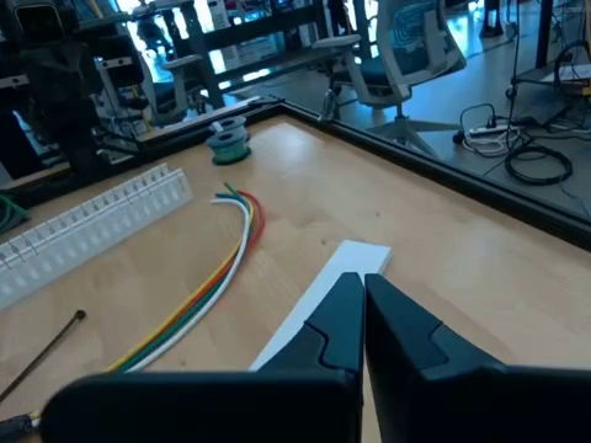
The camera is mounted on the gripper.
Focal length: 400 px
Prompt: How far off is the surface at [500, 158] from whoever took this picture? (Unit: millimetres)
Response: Looks like 2045 millimetres.

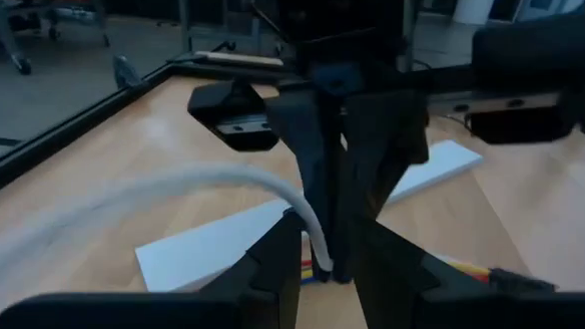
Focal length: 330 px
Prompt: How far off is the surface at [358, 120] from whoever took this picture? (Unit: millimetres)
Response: Looks like 143 millimetres.

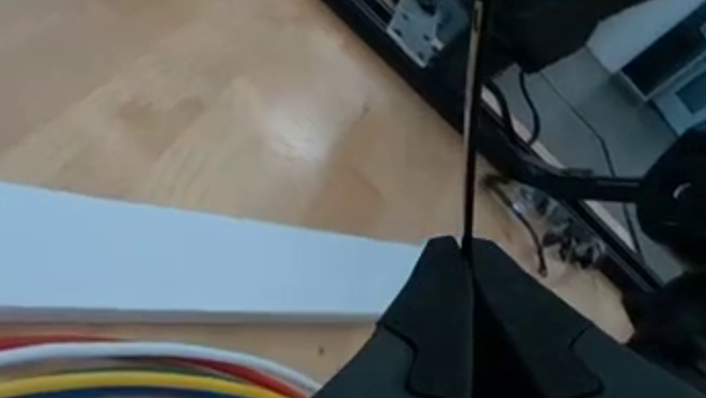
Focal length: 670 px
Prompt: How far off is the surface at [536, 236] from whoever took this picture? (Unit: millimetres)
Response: Looks like 581 millimetres.

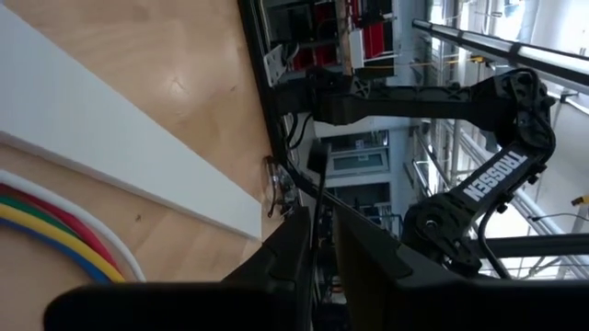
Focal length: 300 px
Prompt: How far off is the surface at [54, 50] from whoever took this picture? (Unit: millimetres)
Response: Looks like 142 millimetres.

